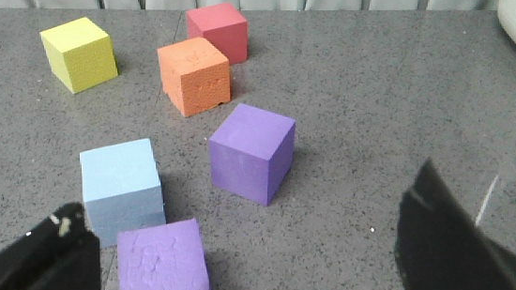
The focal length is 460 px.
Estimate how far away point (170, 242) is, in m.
0.328
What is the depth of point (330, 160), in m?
0.471
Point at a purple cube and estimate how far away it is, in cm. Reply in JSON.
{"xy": [250, 146], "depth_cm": 40.1}
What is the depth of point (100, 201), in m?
0.360
